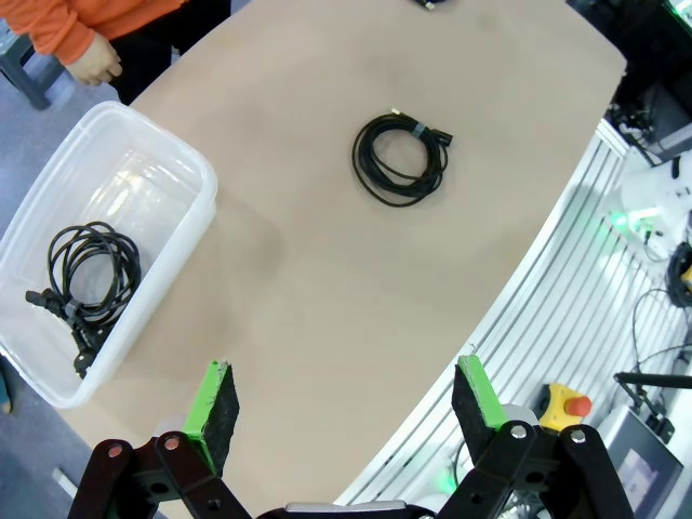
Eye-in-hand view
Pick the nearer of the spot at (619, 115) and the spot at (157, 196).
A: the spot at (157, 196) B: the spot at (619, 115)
A
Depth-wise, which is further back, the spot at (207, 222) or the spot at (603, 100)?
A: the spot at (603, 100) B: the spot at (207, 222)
A
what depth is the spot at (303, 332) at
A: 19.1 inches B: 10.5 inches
A
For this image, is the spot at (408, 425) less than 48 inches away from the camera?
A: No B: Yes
B
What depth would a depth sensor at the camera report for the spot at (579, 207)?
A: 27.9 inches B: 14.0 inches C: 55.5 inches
A
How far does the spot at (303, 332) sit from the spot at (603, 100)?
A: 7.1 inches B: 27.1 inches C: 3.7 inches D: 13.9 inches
B
